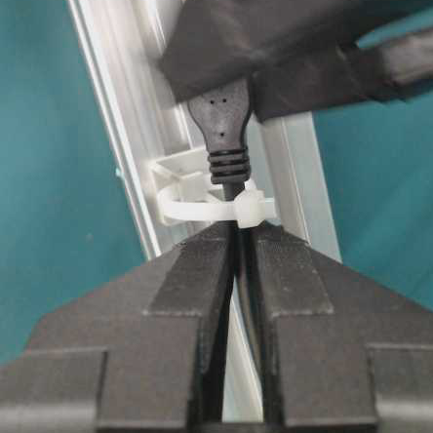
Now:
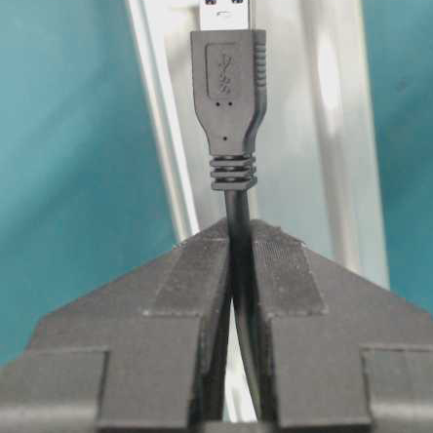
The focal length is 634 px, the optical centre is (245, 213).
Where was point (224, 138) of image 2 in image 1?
moved
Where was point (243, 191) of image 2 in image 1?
moved
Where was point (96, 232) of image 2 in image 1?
out of view
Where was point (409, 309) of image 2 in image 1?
on the gripper
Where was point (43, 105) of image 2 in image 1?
out of view
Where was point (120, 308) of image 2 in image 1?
on the gripper
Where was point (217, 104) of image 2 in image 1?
moved
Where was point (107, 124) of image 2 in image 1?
out of view
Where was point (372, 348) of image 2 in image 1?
on the gripper
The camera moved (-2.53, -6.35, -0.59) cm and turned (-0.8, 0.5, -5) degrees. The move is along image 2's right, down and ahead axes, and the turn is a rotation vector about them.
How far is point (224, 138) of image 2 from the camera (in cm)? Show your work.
Match in image 1: it moved, so can't triangulate
Depth by eye ≈ 12.4 cm
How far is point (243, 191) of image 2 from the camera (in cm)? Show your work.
Match in image 1: it moved, so can't triangulate
Depth by eye ≈ 13.0 cm
